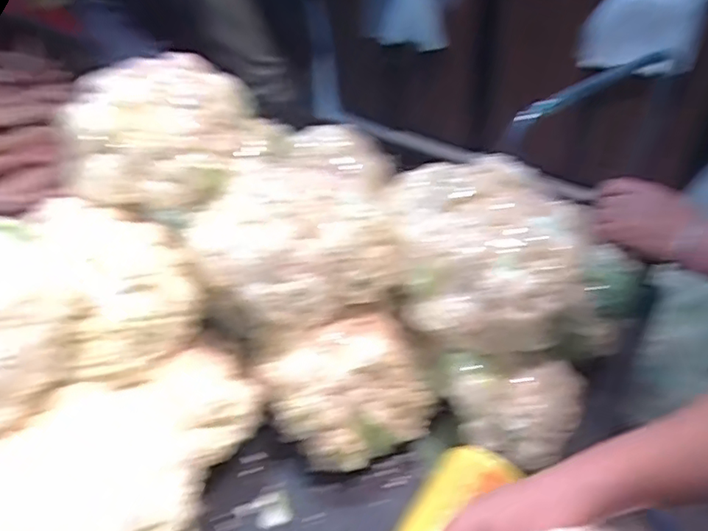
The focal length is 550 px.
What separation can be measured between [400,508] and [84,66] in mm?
1362

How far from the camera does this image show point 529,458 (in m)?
0.571

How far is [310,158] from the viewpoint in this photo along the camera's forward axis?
77.3 centimetres

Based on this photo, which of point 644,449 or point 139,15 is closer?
point 644,449

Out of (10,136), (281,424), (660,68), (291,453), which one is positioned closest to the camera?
(281,424)

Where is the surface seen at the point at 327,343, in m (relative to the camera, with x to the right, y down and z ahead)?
(-0.029, 0.085, 0.604)

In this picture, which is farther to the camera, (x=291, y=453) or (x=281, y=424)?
(x=291, y=453)

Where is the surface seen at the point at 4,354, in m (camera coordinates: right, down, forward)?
(-0.263, 0.067, 0.416)

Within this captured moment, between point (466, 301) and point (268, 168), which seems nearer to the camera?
point (466, 301)

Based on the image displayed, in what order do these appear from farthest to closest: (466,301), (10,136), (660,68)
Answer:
(660,68) → (10,136) → (466,301)

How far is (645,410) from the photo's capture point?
1.103 meters

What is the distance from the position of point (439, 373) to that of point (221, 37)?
1092 mm

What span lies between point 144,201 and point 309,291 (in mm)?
211

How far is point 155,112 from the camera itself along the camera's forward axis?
1.875 feet

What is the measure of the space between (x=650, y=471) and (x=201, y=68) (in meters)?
0.585

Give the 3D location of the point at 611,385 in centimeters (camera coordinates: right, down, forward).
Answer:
(52.3, 24.3, 112.1)

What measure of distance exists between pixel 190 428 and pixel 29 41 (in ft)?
4.256

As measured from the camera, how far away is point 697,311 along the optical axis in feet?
3.606

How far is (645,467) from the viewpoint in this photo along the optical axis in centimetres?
35.3

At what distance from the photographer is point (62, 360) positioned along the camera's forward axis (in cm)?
52.6

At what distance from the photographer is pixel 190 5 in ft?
4.184

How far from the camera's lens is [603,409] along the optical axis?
110.5 cm

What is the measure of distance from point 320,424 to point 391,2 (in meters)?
2.204
